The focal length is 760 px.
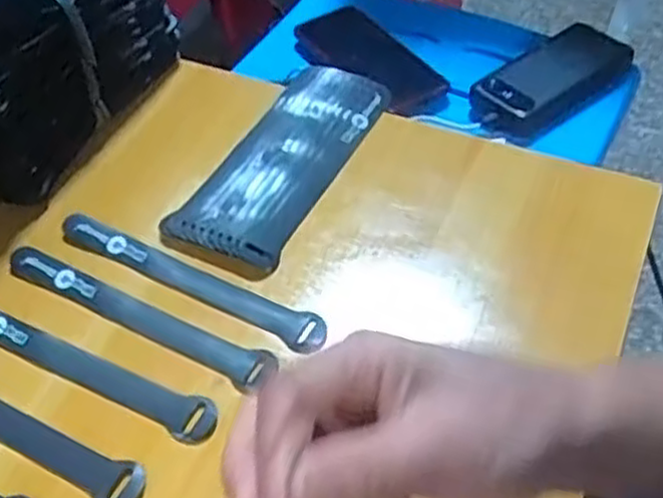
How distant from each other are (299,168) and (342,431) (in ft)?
1.135

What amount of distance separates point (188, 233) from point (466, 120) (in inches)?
14.23

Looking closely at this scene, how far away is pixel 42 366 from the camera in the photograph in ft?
1.542

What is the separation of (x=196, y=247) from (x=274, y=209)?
59 millimetres

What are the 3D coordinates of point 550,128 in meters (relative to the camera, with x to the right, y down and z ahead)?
(0.227, -0.126, 0.791)

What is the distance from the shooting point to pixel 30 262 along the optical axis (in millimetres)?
526

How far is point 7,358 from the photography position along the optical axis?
18.74 inches

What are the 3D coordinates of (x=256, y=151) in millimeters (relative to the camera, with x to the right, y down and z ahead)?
(-57, -75, 582)

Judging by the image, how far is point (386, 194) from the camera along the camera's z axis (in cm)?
55.0

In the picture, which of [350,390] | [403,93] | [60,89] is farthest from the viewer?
[403,93]

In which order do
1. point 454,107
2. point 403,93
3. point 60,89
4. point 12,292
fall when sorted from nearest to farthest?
point 12,292 → point 60,89 → point 454,107 → point 403,93

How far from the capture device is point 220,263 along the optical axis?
509 millimetres

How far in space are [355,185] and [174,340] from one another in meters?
0.169

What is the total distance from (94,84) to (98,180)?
21.5 centimetres

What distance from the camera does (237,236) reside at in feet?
1.685

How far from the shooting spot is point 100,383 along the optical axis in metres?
0.460

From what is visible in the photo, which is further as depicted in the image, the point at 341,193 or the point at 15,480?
the point at 341,193

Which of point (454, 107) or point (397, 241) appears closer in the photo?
point (397, 241)

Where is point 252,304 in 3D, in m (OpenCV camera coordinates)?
(-0.051, 0.036, 0.495)

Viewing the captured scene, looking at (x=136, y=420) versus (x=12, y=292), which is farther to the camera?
(x=12, y=292)

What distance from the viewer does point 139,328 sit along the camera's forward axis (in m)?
0.483

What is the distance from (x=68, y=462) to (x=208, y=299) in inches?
5.08

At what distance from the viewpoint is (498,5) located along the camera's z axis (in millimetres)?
2612
